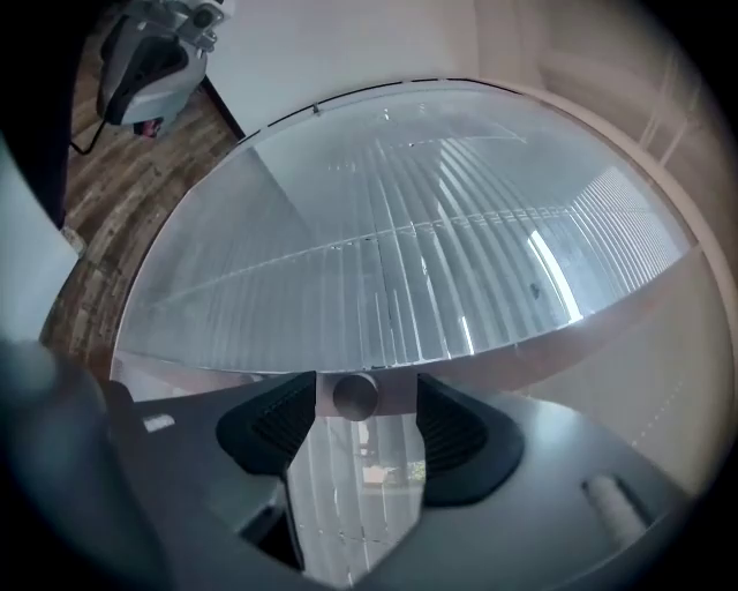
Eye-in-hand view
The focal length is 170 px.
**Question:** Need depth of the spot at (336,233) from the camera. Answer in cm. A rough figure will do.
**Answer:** 23 centimetres

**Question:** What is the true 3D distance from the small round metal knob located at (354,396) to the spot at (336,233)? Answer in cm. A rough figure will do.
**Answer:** 20 centimetres

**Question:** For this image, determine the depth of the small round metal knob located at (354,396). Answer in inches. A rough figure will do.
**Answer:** 4 inches

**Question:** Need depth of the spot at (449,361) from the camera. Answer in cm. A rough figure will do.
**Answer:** 12 centimetres

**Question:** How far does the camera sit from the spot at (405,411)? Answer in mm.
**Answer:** 110 millimetres

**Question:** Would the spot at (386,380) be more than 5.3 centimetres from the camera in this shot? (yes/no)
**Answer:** Yes

